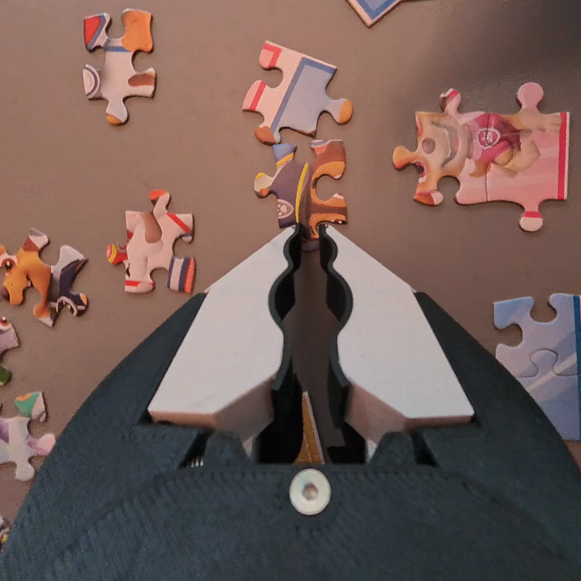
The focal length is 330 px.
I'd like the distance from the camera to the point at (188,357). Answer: Approximately 7.8 centimetres.
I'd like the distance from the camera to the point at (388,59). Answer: Approximately 13.8 centimetres.
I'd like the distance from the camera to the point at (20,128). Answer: Approximately 16.5 centimetres.
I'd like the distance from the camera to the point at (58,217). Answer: Approximately 16.8 centimetres.
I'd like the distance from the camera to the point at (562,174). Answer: Approximately 13.2 centimetres.
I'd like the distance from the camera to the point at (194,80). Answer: Approximately 15.1 centimetres.
